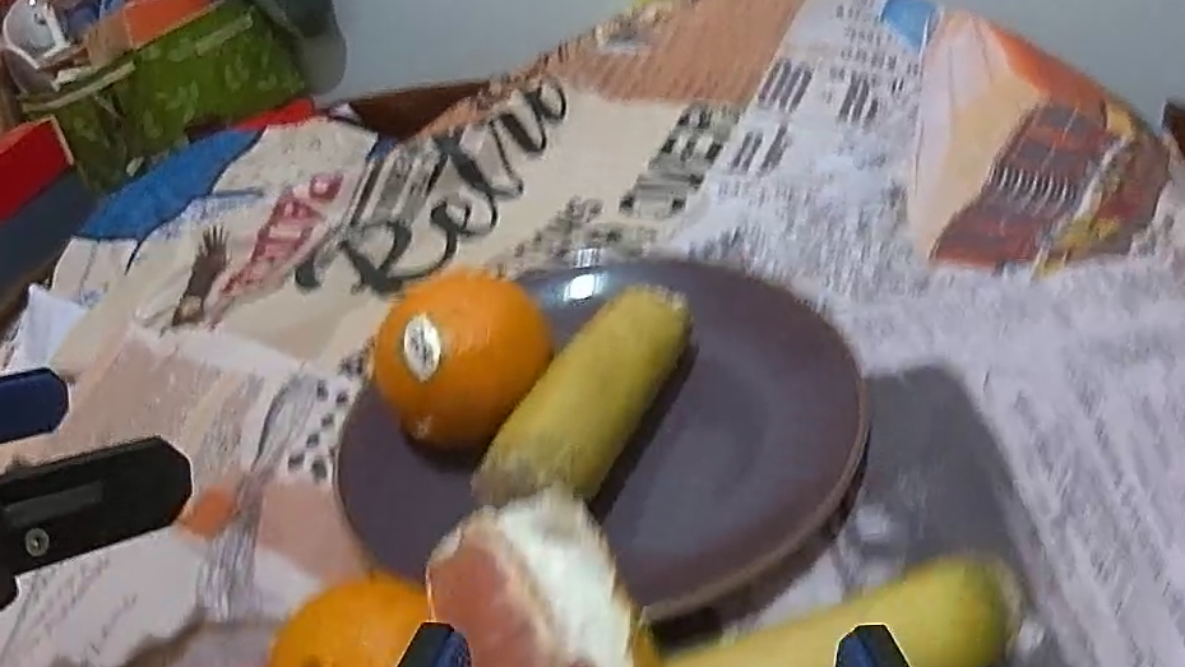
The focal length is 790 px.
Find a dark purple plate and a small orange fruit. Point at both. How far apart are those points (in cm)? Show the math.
Dark purple plate: at (745, 455), depth ≈ 26.9 cm
Small orange fruit: at (462, 347), depth ≈ 26.1 cm
Difference in the image plane ≈ 10.3 cm
Depth difference = 26.9 − 26.1 = 0.8 cm
Distance = √(difference in the image plane² + depth difference²) = √(10.3² + 0.8²) = 10.3 cm
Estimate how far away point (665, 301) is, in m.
0.297
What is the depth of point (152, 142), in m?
1.268
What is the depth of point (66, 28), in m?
1.222
